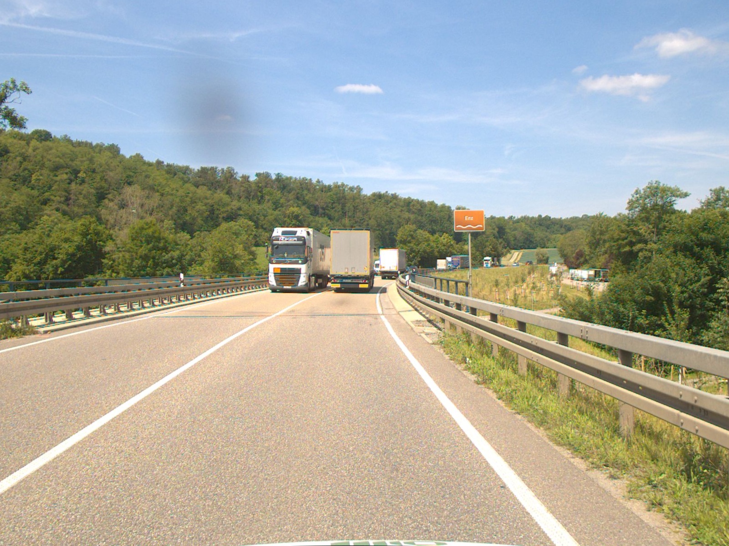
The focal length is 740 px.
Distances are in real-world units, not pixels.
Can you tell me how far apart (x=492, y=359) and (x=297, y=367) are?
3.12 metres

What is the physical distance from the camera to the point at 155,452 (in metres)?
6.01

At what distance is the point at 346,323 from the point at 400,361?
8.31m

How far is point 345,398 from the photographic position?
8.68m

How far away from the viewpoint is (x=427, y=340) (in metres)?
16.0

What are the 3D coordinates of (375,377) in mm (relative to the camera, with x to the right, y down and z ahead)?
(151, 1425, 10503)

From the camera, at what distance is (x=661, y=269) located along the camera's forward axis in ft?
158

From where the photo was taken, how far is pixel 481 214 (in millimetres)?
22010

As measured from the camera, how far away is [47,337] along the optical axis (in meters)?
15.7

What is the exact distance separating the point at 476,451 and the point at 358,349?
779cm

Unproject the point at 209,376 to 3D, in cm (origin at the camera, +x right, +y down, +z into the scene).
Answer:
(-215, 138, 1021)

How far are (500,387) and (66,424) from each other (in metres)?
5.19

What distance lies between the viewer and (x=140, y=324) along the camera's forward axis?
19.3 m

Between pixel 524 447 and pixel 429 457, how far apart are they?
96 centimetres

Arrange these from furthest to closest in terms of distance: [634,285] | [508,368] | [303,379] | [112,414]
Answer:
[634,285], [508,368], [303,379], [112,414]

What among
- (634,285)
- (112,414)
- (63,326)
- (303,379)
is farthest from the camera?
(634,285)

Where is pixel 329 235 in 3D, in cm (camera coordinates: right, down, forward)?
(-220, -220, 4562)

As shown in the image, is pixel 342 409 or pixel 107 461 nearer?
pixel 107 461

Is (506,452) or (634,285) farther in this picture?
(634,285)

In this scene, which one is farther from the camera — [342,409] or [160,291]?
[160,291]

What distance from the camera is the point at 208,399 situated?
8.47 m

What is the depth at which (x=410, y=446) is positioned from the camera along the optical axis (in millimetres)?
6396

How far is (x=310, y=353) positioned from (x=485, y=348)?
3150 mm
